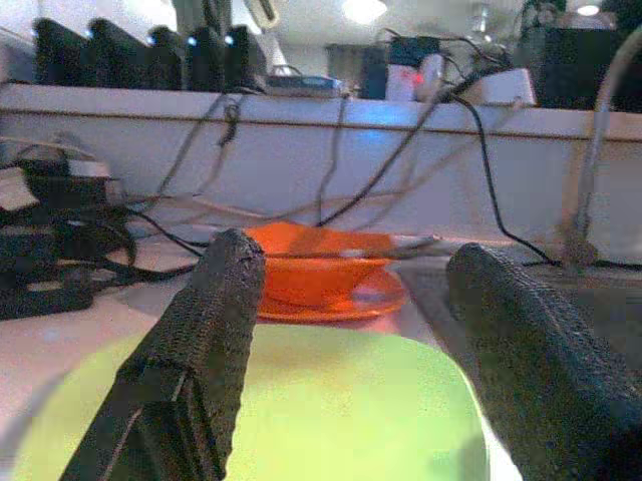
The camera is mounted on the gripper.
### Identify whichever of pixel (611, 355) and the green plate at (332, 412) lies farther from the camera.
the green plate at (332, 412)

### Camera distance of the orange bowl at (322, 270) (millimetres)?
353 mm

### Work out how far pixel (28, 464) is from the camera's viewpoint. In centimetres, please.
17.7 cm

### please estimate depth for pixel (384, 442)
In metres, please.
0.213 m

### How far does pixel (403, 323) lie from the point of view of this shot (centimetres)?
38.8 cm

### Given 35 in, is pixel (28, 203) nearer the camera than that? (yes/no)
yes

